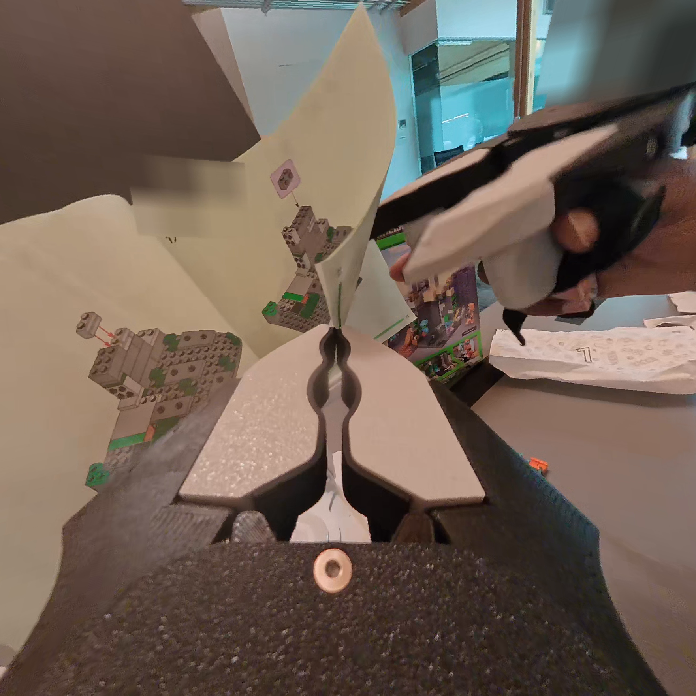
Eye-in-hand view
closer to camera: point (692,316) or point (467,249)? Point (467,249).
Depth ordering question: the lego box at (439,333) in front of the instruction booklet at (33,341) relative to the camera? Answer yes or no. No.
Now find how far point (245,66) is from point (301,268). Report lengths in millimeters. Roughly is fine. Approximately 5063 mm.
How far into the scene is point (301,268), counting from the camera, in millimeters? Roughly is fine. Approximately 270 mm.
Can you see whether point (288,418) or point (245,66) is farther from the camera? Point (245,66).
